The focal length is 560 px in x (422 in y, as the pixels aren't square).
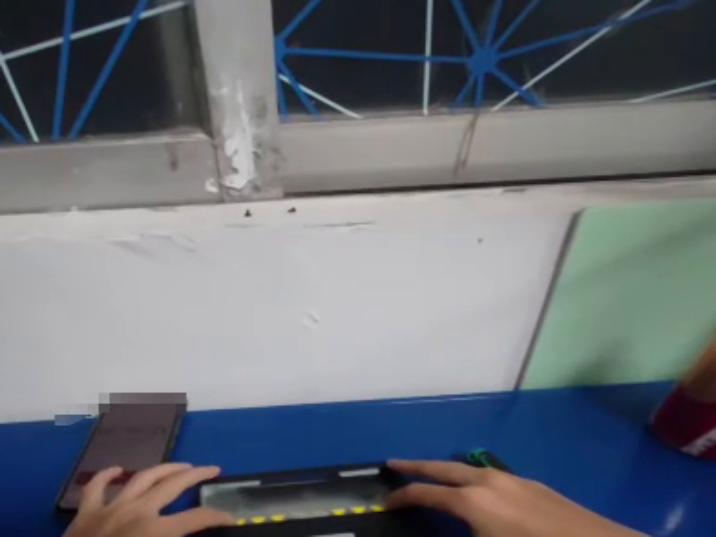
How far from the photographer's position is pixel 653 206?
47.6 centimetres

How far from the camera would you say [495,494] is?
31.5cm

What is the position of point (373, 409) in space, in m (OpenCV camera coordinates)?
(0.014, 0.185, 0.541)

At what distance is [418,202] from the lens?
1.583 feet

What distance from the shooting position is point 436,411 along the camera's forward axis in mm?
561

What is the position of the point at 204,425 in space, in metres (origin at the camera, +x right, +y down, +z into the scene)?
(-0.140, 0.190, 0.479)

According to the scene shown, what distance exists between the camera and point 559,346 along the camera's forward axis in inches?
21.29

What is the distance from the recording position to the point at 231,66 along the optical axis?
1.391ft

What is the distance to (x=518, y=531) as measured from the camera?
0.295 meters

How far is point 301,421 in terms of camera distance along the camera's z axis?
20.19 inches

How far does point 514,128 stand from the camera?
0.535 meters

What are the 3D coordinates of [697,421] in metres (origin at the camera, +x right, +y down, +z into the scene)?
(0.255, 0.158, 0.456)
